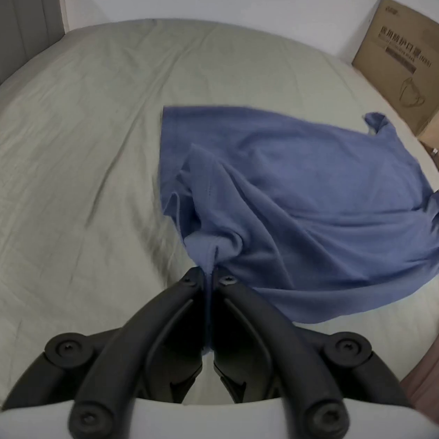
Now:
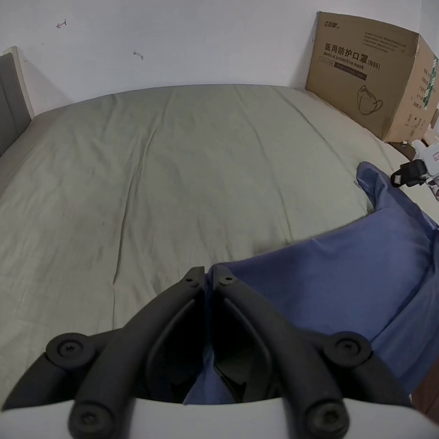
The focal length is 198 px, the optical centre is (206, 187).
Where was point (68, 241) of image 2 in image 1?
[76, 123]
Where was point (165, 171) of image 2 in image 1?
[194, 80]
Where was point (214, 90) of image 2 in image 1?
[259, 34]
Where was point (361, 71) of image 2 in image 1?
[411, 63]
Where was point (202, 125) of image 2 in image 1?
[241, 56]
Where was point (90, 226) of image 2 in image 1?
[103, 112]
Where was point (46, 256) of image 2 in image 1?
[49, 136]
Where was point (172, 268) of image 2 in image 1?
[179, 160]
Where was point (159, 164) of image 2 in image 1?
[189, 73]
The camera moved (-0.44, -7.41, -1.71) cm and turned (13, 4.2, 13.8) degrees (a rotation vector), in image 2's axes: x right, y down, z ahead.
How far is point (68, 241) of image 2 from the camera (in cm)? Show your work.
Same point in image 1: (76, 123)
Lens distortion: too large to triangulate
Estimated depth ~ 25.4 cm
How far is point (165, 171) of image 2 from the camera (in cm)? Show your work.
Same point in image 1: (194, 80)
Lens distortion: too large to triangulate
Estimated depth ~ 37.8 cm
